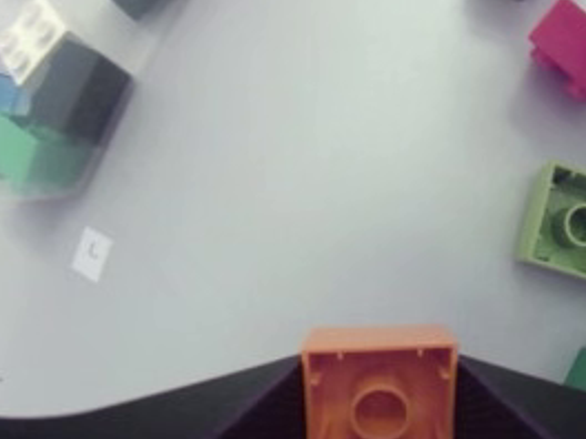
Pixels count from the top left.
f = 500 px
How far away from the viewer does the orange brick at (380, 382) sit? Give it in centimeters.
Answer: I'd estimate 9.2 cm.
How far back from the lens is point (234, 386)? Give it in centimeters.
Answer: Roughly 7.6 cm.
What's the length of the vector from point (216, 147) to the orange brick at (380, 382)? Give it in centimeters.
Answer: They're about 11.6 cm apart.
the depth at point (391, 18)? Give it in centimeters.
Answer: Close to 17.2 cm.
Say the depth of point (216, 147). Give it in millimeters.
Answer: It's 183 mm away.
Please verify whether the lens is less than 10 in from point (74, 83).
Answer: yes
